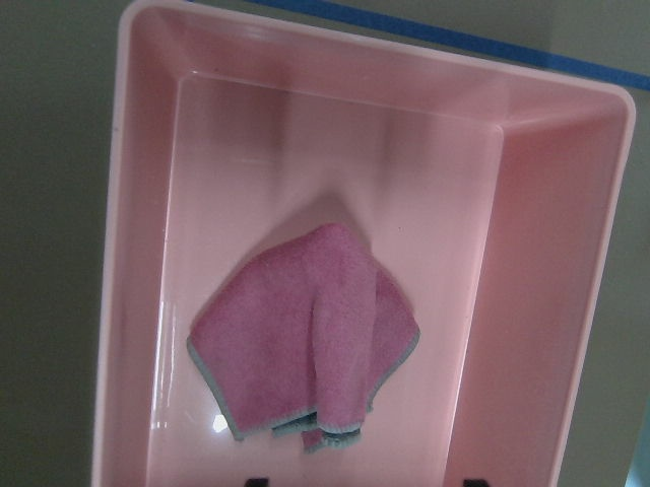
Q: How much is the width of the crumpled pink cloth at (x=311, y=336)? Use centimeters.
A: 14.4
